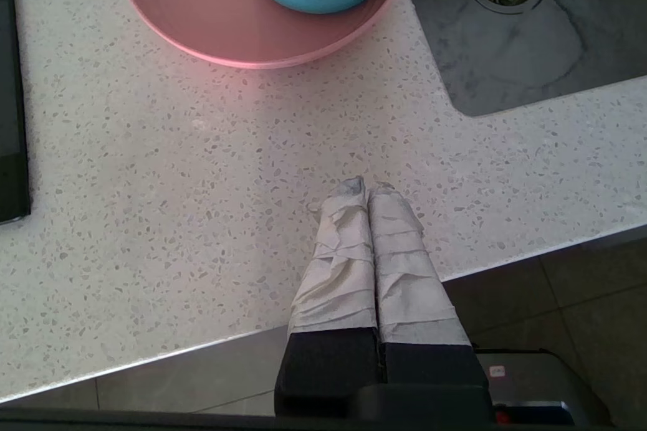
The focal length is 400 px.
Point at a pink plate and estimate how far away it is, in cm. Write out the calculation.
Pixel: (234, 35)
Edge pixels: (148, 26), (372, 26)
Apparent size = 372 − 148 = 224 px
Physical size ≈ 14.8 cm
Depth = focal length × physical size / apparent size = 400 × 14.8 / 224 = 26.4 cm
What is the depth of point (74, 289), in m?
0.25
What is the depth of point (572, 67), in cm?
28.5
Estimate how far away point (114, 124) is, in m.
0.28
